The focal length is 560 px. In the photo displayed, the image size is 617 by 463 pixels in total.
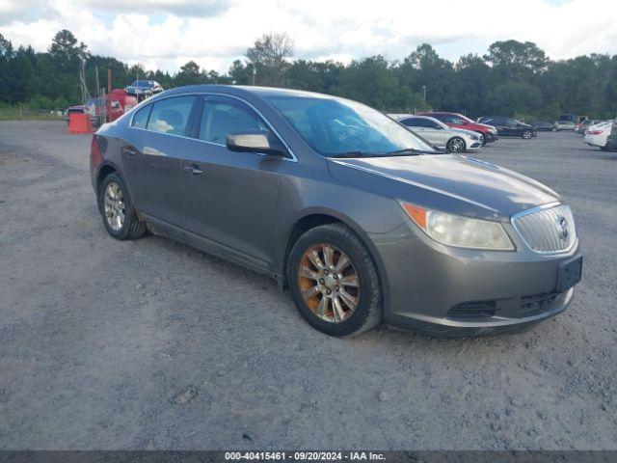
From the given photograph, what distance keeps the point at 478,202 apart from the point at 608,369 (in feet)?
4.10

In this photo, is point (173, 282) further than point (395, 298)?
Yes

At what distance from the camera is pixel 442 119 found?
89.6ft

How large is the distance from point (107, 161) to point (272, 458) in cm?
422

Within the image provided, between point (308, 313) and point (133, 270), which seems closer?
point (308, 313)

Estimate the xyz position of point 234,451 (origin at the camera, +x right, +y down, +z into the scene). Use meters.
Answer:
(-0.33, 0.97, 2.46)

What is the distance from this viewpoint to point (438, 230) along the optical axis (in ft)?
10.3

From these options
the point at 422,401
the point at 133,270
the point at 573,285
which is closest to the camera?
the point at 422,401

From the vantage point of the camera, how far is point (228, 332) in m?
3.69

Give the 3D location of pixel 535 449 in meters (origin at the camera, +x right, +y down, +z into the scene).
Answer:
(1.04, 0.99, 2.55)

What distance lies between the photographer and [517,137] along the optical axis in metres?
40.8

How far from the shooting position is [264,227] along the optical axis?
4.02m

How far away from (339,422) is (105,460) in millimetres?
1070

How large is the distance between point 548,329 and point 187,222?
2.94 metres

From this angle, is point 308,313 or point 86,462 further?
point 308,313

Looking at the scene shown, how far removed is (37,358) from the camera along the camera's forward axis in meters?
3.25

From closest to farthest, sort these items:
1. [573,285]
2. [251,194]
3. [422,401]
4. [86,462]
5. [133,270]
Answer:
1. [86,462]
2. [422,401]
3. [573,285]
4. [251,194]
5. [133,270]

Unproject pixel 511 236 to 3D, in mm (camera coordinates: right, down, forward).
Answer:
(1157, 30, 3182)

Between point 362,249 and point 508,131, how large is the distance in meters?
39.4

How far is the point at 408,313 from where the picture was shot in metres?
3.26

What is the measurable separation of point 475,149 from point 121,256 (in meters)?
20.5

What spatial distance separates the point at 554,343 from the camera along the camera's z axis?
11.9 feet

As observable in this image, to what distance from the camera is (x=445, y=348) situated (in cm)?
353
